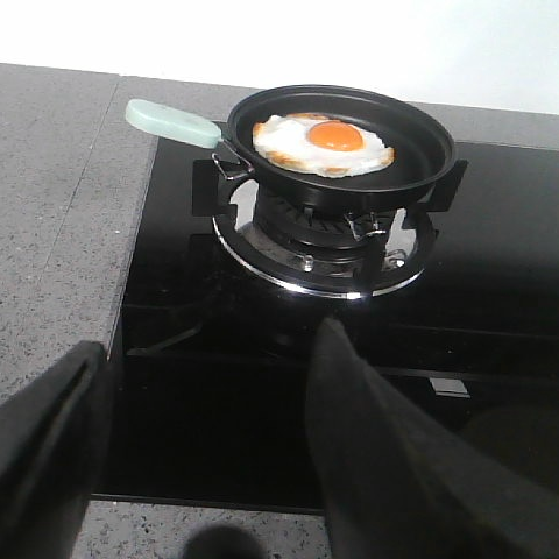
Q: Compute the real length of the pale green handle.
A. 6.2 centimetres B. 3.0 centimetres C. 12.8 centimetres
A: A
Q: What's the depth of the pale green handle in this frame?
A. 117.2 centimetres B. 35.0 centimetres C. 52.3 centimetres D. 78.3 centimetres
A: B
